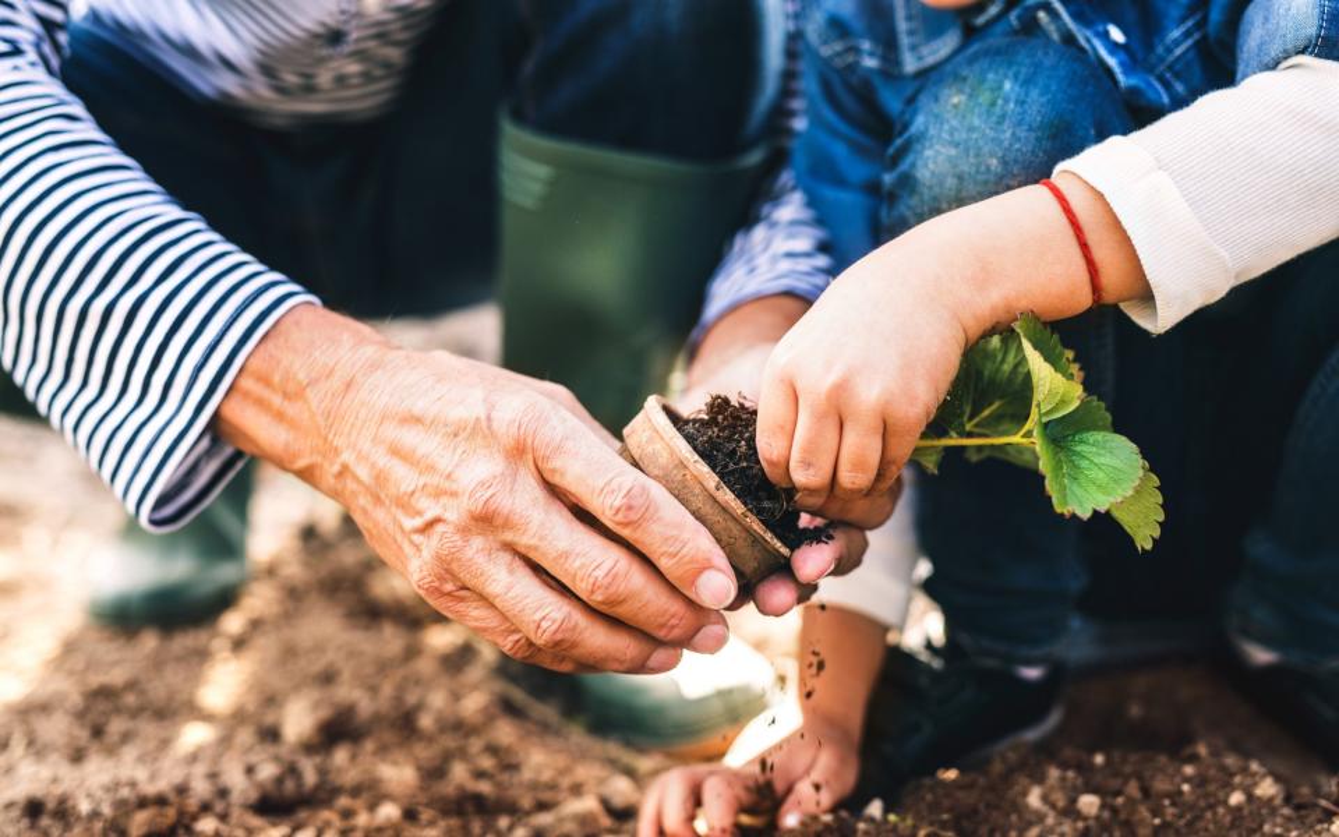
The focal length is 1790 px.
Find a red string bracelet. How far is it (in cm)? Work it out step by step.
Location: (1080, 239)
Endpoints: (1048, 177), (1101, 303)
Apparent span = sqrt((1101 - 1048)**2 + (303 - 177)**2) = 137 px
Real span ~ 5.2 cm
Depth = focal length * real span / apparent span = 1790 * 5.2 / 137 = 67.9 cm
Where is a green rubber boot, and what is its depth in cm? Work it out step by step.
Location: (622, 350)
Endpoints: (594, 149), (684, 752)
Apparent span = sqrt((684 - 594)**2 + (752 - 149)**2) = 610 px
Real span ~ 32.9 cm
Depth = focal length * real span / apparent span = 1790 * 32.9 / 610 = 96.5 cm
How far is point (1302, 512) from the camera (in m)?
0.814
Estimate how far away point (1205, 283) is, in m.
0.683
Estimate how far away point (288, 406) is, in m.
0.756
